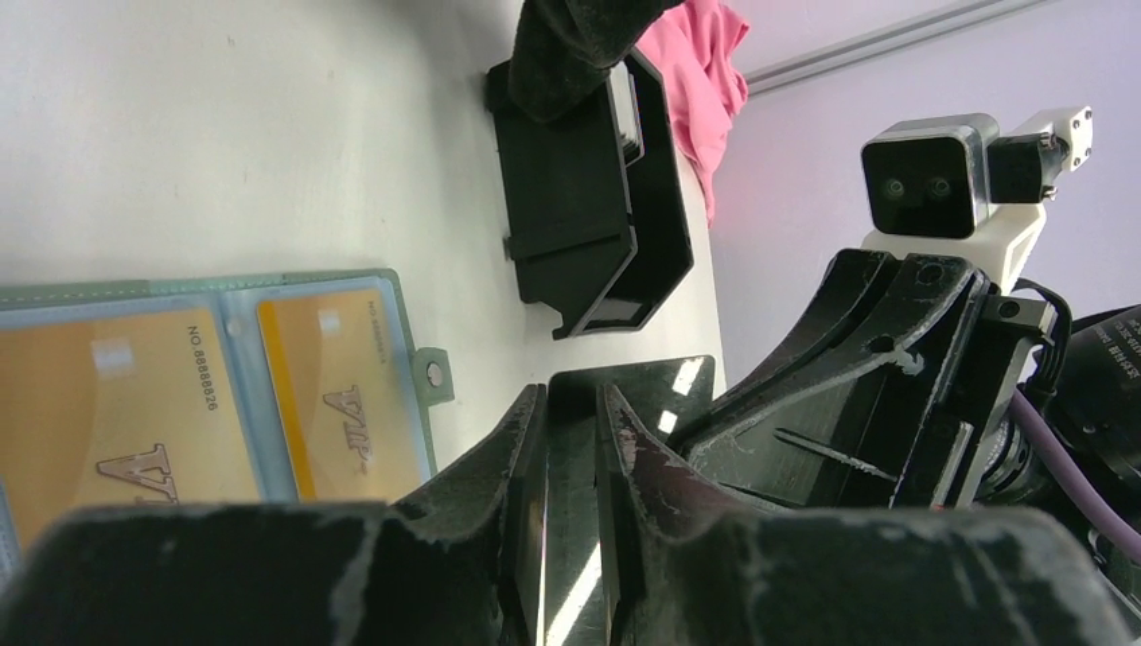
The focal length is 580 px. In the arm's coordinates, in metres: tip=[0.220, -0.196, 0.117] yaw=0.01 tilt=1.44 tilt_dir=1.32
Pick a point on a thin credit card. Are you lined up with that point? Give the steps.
Thin credit card: pixel (354, 440)
Where the gripper would land if it went straight down: (303, 436)
Error right in the picture ≈ 0.021 m
Error up in the picture ≈ 0.003 m
Picture right, in the arm's axes = (cos(yaw), sin(yaw)) = (cos(0.01), sin(0.01)) = (1.000, 0.010)
Picture up, in the arm's axes = (-sin(yaw), cos(yaw)) = (-0.010, 1.000)
Move = error right × picture right + error up × picture up = 0.021 × (1.000, 0.010) + 0.003 × (-0.010, 1.000) = (0.021, 0.003) m
New position = tip + move = (0.220, -0.196) + (0.021, 0.003) = (0.241, -0.193) m
Distance to move = √(0.021² + 0.003²) = 0.021 m
Lined up (within 0.02 m)? 0.021 ≥ 0.02, so no
